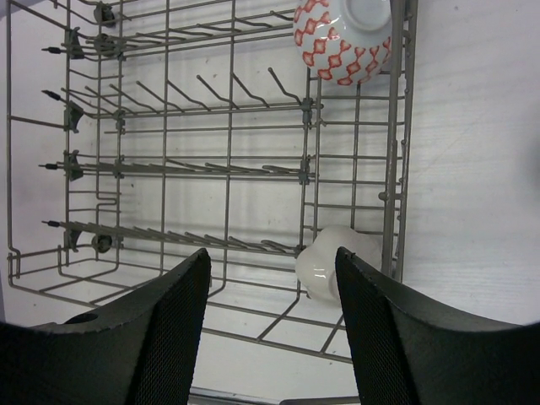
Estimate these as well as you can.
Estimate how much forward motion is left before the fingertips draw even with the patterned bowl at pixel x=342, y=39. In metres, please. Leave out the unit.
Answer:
0.244
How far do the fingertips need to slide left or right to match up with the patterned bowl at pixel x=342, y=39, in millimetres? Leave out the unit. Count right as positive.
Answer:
63
